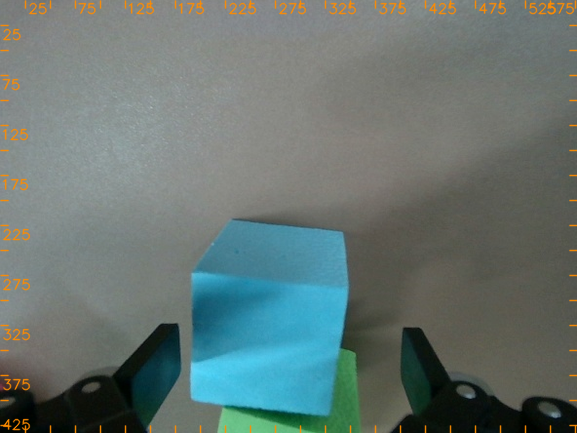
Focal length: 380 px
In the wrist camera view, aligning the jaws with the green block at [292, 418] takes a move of 0.1 centimeters right and 2.9 centimeters down.
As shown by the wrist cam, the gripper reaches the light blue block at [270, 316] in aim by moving up.
